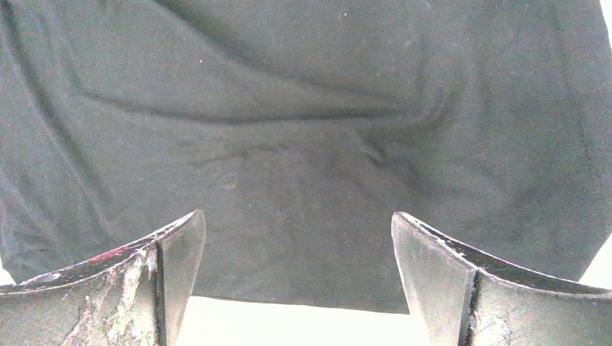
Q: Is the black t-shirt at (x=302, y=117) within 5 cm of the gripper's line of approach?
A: yes
